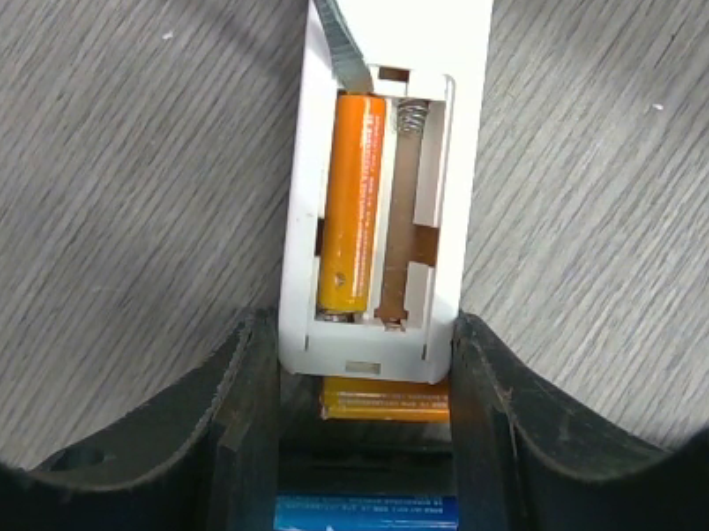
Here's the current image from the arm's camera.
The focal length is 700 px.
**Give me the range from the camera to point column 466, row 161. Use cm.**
13.7cm

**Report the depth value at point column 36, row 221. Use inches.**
5.8in

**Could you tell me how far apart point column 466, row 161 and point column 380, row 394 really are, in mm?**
51mm

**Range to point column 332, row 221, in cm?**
13.5cm

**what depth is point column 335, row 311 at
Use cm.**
13.7cm

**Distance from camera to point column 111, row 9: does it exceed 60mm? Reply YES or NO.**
YES

